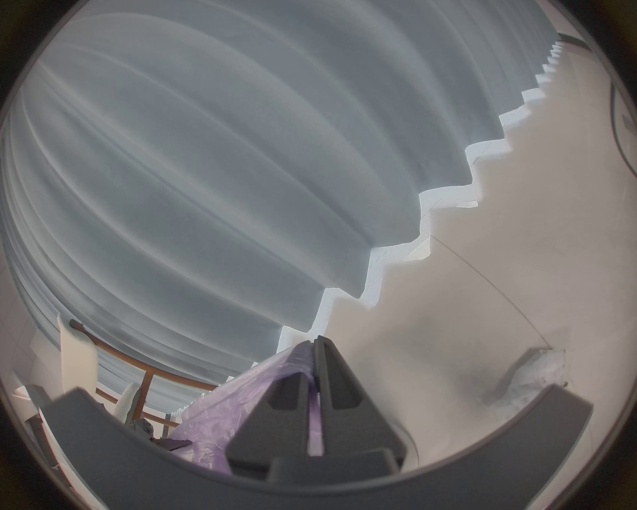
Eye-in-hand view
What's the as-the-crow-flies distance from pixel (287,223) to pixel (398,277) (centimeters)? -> 25.9
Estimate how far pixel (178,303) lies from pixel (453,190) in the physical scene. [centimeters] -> 76.5
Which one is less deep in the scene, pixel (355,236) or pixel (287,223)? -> pixel (287,223)
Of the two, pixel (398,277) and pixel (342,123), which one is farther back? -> pixel (398,277)
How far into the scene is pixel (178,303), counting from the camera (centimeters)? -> 38.7
